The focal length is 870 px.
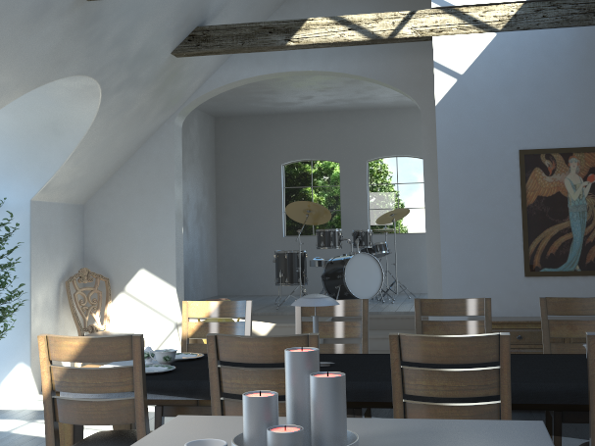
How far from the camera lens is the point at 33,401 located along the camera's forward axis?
7.87 m

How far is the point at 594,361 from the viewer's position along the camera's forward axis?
333 centimetres

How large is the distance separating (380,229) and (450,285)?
217 inches

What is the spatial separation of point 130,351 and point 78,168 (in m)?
5.01

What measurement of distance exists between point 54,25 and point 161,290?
148 inches

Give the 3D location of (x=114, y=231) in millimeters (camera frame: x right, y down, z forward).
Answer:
(-1939, 91, 9195)

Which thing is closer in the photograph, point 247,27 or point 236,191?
point 247,27

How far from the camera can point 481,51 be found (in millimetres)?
7278

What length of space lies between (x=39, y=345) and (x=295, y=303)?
1288 mm

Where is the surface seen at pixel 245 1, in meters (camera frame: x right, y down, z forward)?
(-0.49, -2.10, 8.12)

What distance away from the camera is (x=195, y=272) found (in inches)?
518

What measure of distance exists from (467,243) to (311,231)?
6.98 m

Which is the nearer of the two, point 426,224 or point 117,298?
point 426,224

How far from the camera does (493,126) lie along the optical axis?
725 cm

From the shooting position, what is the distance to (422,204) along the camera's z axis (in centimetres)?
1383

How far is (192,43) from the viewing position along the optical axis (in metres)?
7.76

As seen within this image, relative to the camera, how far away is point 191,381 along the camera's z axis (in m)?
4.07

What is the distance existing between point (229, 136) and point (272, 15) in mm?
5514

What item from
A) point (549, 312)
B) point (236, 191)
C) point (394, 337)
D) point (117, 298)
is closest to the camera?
point (394, 337)

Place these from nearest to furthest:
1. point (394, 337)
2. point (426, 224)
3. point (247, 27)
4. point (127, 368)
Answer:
point (394, 337) → point (127, 368) → point (247, 27) → point (426, 224)

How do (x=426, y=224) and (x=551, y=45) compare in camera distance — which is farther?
(x=426, y=224)

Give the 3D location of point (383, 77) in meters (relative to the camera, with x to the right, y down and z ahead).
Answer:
(0.87, -1.46, 8.70)

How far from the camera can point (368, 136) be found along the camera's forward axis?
45.6 ft
